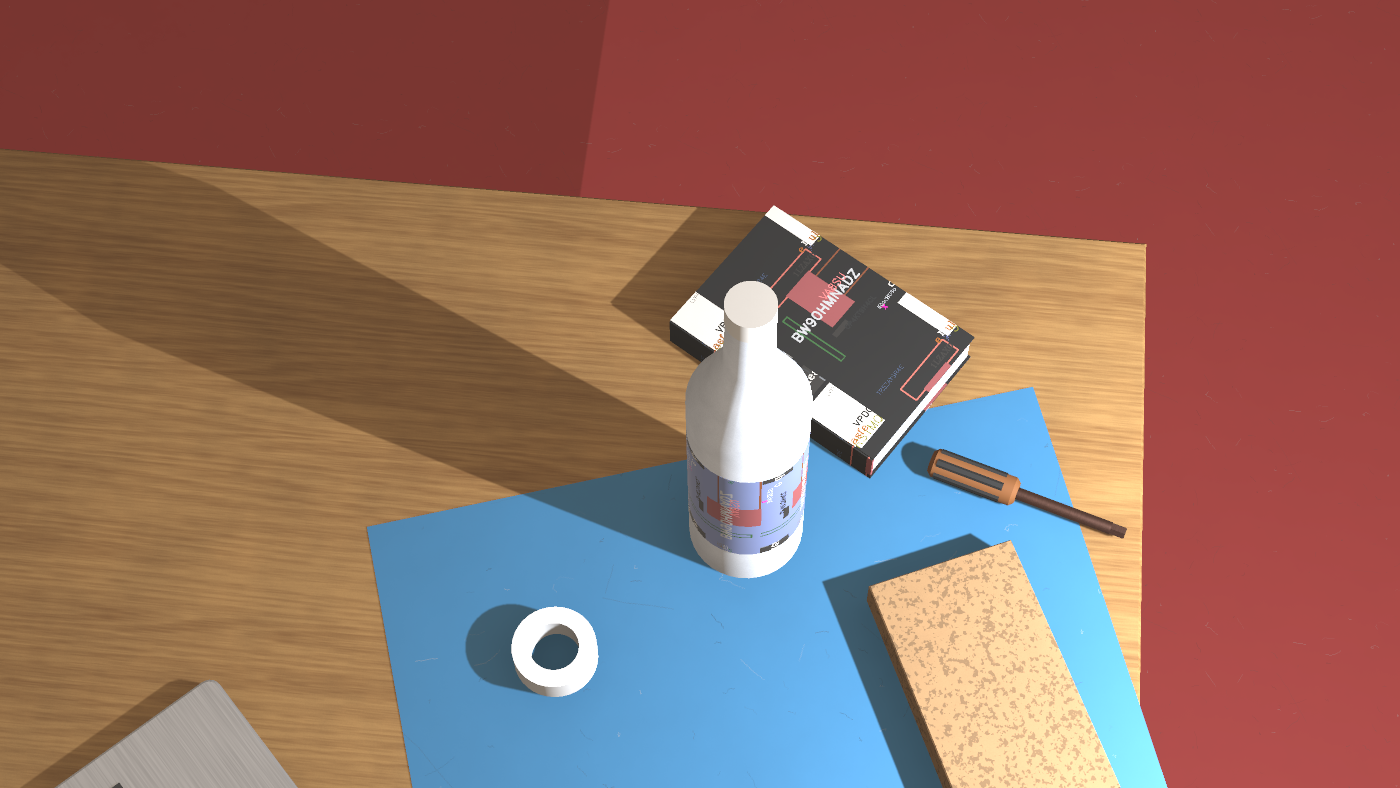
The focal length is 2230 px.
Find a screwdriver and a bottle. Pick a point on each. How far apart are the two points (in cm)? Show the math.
Screwdriver: pixel (1006, 489), depth ≈ 148.6 cm
Bottle: pixel (747, 442), depth ≈ 130.8 cm
Difference across the image ≈ 18.0 cm
Depth difference = 148.6 - 130.8 = 17.8 cm
Distance = √(difference across the image² + depth difference²) = √(18.0² + 17.8²) = 25.3 cm
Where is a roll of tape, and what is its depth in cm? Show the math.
Pixel: (550, 626)
Edges: (554, 607), (554, 696)
Apparent size = 696 - 607 = 89 px
Real size ≈ 5.9 cm
Depth = focal length × real size / apparent size = 2230 × 5.9 / 89 = 147.8 cm
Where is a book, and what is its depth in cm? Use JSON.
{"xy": [835, 336], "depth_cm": 153.0}
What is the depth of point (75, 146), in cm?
263.6
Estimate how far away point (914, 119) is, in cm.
264.3
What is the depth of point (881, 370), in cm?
151.8
